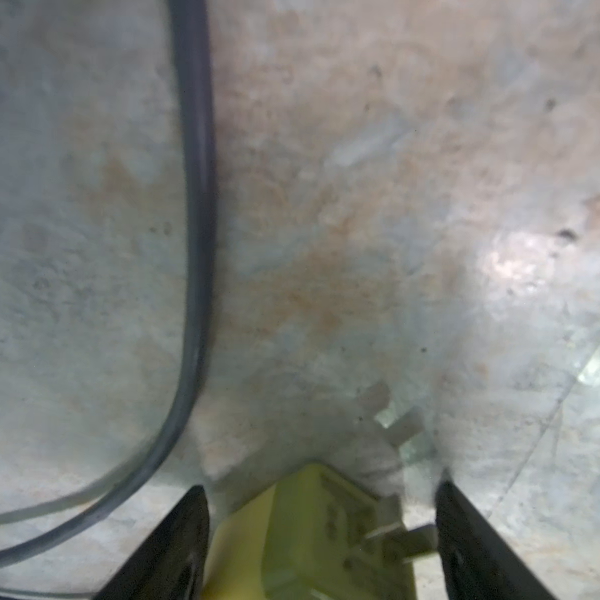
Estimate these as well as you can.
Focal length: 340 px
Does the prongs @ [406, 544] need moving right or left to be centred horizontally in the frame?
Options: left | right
left
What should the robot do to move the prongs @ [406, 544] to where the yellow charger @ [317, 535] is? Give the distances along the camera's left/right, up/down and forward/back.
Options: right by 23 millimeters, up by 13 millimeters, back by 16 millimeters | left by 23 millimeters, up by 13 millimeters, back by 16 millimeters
left by 23 millimeters, up by 13 millimeters, back by 16 millimeters
